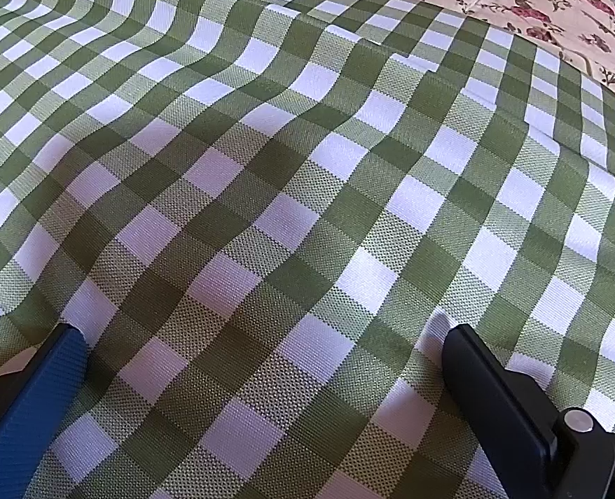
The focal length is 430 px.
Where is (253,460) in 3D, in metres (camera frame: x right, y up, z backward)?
(-0.011, -0.049, -0.092)

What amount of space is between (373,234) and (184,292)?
5.6 cm

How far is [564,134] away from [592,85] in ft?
0.217

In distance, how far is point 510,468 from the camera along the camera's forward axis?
0.076 meters

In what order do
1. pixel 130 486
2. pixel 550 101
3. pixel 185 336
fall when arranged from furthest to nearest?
pixel 550 101 > pixel 185 336 > pixel 130 486

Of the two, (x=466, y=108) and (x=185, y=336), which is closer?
(x=185, y=336)

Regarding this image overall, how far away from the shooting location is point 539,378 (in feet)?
0.354

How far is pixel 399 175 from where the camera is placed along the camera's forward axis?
13.9 cm

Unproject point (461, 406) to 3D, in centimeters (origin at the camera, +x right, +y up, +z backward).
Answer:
(3.9, -3.9, -9.9)

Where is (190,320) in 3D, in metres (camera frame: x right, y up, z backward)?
(-0.030, -0.019, -0.108)

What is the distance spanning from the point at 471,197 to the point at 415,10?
0.140m

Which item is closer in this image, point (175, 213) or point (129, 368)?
point (129, 368)

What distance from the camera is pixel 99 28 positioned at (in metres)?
0.186

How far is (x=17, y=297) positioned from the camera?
109mm

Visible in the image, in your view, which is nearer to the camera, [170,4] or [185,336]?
[185,336]

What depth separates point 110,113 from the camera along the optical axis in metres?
0.152

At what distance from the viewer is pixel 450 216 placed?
13.2cm

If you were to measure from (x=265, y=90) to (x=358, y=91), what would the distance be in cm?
3.6

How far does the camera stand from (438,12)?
0.703ft

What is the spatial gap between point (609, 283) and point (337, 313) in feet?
0.323

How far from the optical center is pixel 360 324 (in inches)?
4.44

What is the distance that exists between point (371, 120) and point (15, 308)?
0.136m

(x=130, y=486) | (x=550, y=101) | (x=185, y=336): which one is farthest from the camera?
(x=550, y=101)
